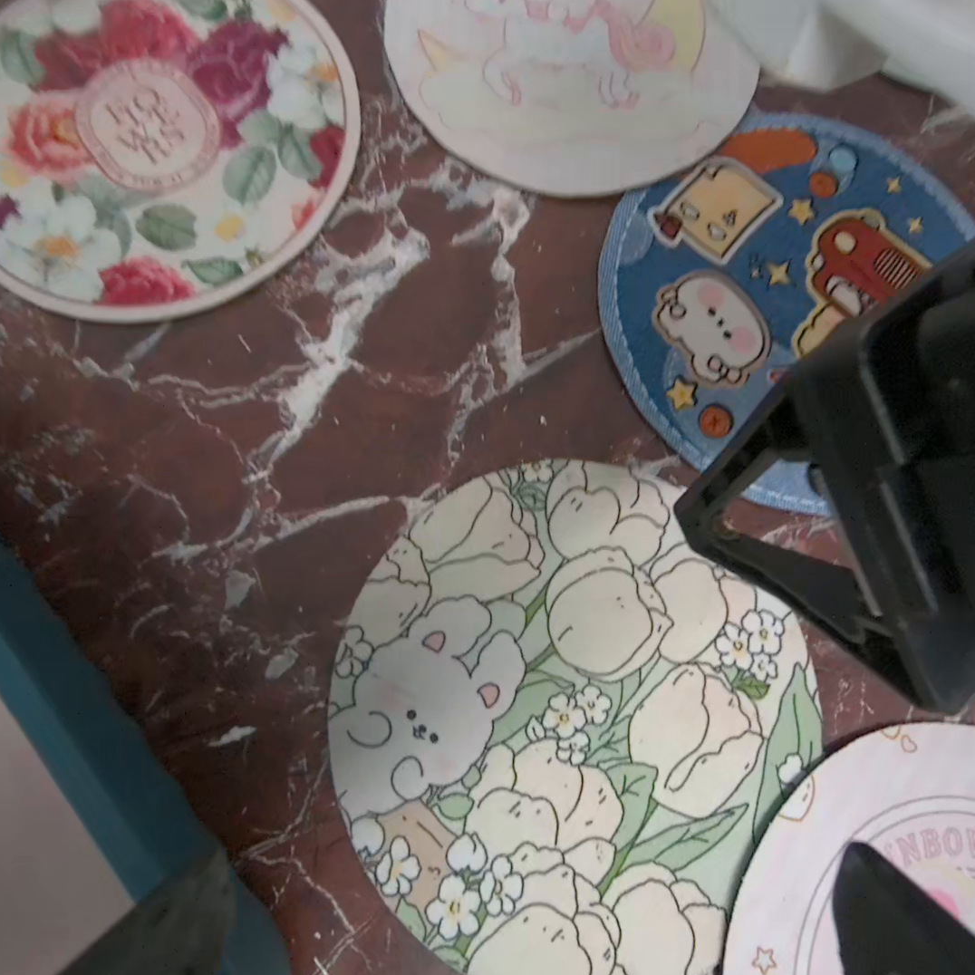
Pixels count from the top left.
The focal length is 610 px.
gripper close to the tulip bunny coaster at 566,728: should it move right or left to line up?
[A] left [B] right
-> B
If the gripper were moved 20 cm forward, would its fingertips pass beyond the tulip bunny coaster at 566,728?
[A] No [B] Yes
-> B
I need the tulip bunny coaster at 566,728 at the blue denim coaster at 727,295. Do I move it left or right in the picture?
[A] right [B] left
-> A
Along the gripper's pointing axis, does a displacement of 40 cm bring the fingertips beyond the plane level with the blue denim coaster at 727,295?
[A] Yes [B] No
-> A
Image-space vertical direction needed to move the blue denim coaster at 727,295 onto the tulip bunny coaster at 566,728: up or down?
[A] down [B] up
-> A
